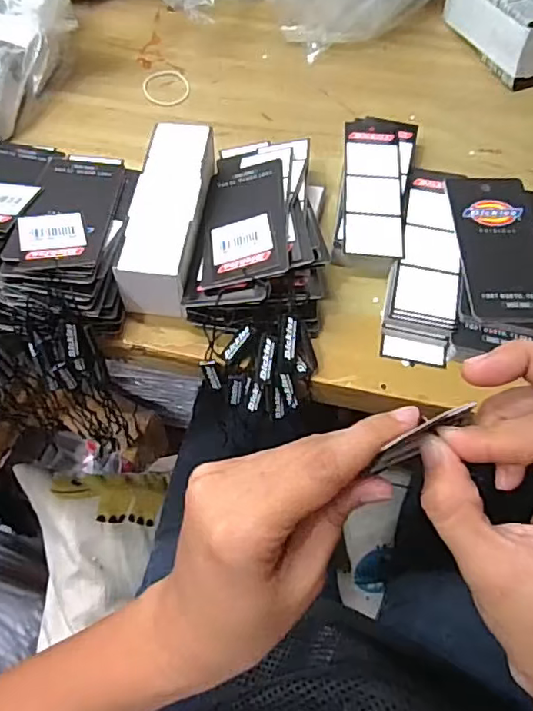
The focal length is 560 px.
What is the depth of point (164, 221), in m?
0.333
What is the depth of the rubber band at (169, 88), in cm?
45.6
